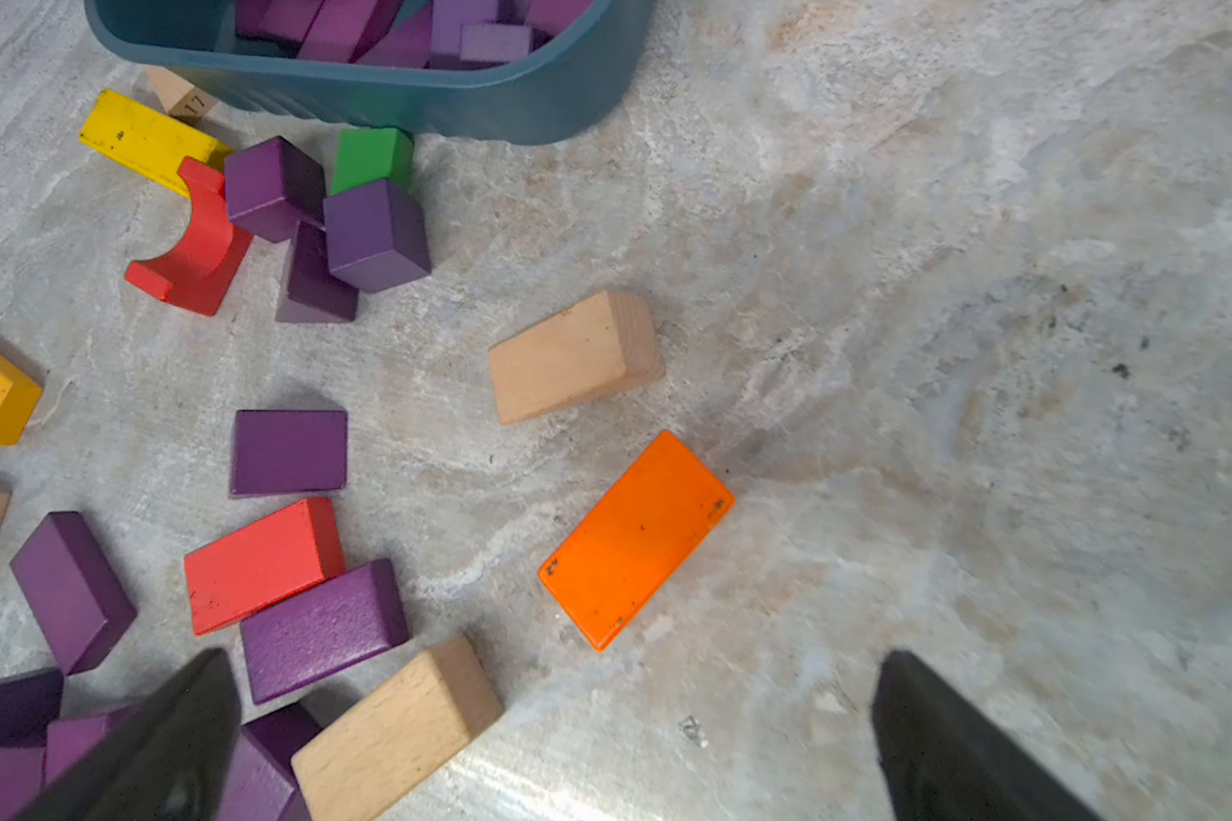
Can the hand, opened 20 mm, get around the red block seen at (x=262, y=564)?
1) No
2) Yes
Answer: 1
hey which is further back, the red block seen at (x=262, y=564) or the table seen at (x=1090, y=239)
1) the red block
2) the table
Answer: 1
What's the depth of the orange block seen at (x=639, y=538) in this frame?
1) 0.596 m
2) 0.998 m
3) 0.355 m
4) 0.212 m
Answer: 4
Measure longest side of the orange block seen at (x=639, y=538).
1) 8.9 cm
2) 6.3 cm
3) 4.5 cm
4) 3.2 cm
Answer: 2
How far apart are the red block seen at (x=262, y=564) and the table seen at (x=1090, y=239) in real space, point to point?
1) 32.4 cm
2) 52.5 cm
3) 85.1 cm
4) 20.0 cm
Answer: 1
